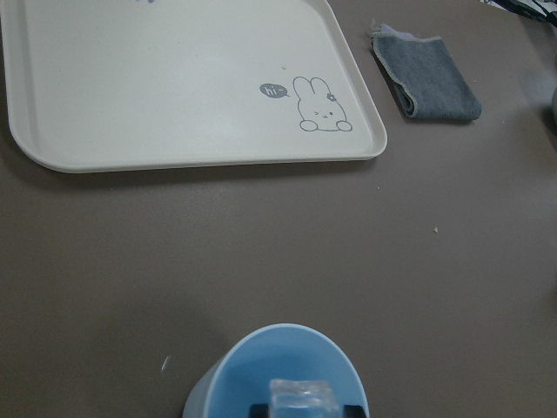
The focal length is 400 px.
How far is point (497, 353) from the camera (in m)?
0.347
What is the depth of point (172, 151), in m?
0.293
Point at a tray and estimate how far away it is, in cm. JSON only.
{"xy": [120, 84], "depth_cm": 29.8}
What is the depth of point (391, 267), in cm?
33.7
